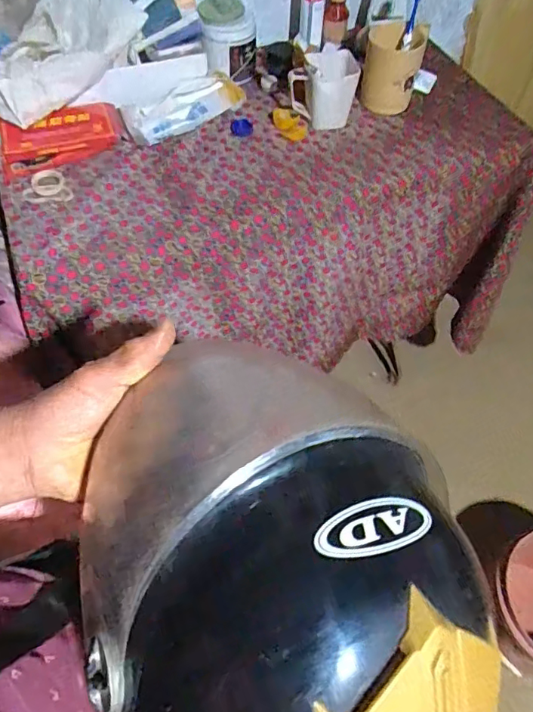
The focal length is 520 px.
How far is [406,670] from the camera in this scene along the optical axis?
208 millimetres

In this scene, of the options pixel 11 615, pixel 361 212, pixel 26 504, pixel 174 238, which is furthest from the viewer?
pixel 361 212

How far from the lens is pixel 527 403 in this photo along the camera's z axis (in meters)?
1.58

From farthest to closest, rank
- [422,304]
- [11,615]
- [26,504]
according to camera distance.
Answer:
[422,304], [26,504], [11,615]

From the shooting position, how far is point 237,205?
0.72 metres

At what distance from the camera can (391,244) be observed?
869 mm

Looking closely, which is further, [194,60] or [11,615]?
[194,60]

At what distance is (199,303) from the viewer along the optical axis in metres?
0.81

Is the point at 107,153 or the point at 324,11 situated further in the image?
the point at 324,11

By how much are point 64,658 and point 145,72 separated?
31.34 inches

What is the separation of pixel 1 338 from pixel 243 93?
0.52m

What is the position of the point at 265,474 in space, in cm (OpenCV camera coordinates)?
(-0.1, 5.5, 24.5)

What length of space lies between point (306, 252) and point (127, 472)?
515mm

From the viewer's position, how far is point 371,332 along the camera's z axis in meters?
1.10

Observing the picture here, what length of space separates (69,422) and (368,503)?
203mm

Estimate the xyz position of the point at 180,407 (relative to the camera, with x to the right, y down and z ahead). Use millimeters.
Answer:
(-61, 36, 366)

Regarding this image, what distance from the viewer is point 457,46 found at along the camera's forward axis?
3.624 feet

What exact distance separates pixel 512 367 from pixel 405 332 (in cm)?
71.3

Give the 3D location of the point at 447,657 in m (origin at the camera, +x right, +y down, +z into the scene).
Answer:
(0.075, 0.125, 0.216)

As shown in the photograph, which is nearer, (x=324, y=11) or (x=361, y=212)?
(x=361, y=212)

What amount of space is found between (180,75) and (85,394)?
0.67 m

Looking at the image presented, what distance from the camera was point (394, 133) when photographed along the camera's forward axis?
823mm

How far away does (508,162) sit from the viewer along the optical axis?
80.8 centimetres
